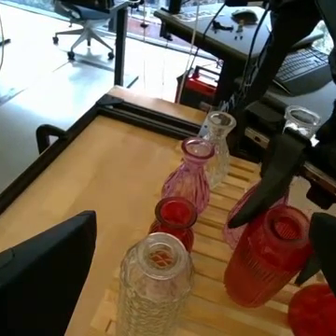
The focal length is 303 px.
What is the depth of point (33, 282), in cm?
6.8
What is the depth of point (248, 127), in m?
0.282
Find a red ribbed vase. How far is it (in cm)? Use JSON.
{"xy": [265, 252], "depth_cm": 22.6}
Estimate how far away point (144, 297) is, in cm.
21.5
